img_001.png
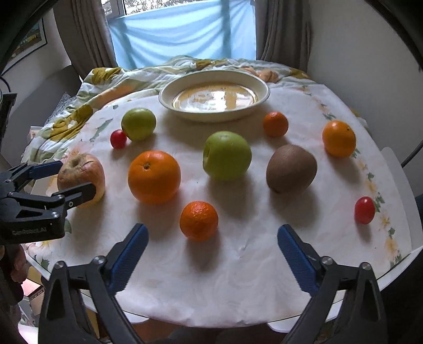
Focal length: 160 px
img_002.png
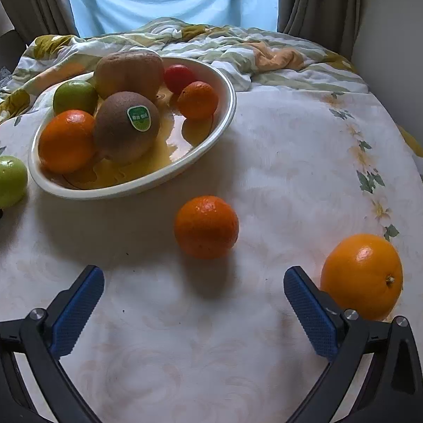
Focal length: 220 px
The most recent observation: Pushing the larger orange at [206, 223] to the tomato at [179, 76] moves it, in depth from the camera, farther
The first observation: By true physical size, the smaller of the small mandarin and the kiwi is the small mandarin.
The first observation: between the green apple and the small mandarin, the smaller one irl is the small mandarin.
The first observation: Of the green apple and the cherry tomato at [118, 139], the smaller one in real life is the cherry tomato.
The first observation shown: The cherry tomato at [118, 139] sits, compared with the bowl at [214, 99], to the left in the photo.
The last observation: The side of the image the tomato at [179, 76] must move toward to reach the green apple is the left.
